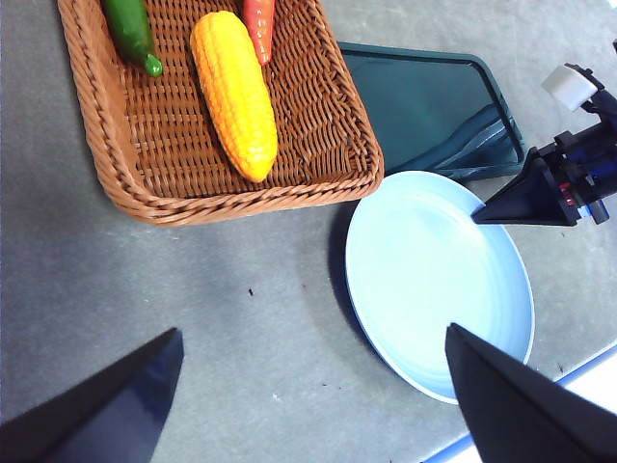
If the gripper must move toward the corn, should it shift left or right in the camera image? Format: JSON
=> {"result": "left"}
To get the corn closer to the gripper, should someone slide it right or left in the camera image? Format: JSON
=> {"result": "right"}
